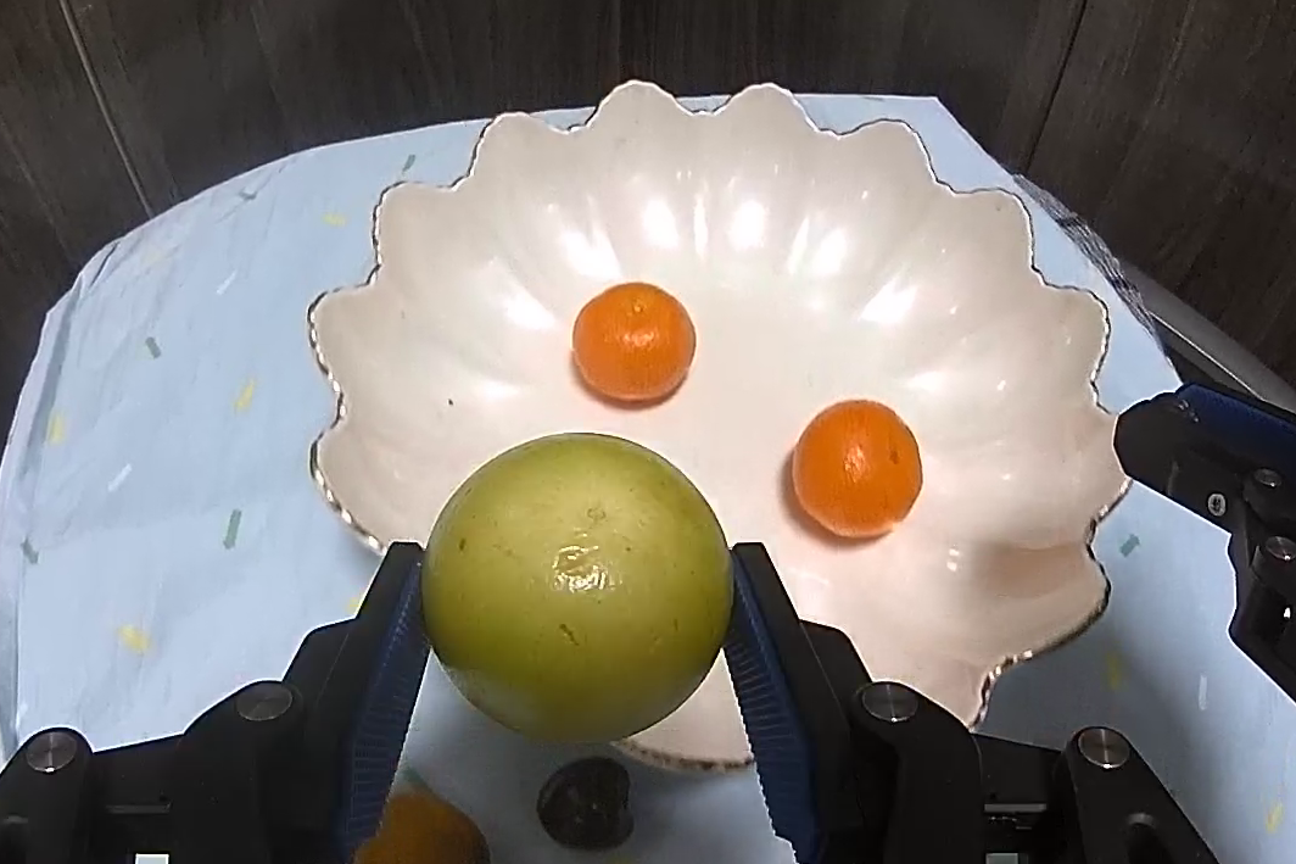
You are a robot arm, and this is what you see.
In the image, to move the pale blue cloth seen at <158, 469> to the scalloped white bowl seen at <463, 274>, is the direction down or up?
Up
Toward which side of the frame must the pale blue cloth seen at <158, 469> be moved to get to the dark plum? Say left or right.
Right
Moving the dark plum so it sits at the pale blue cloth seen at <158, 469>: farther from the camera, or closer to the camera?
Farther
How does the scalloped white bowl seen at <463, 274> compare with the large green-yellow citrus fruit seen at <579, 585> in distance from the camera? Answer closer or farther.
Farther
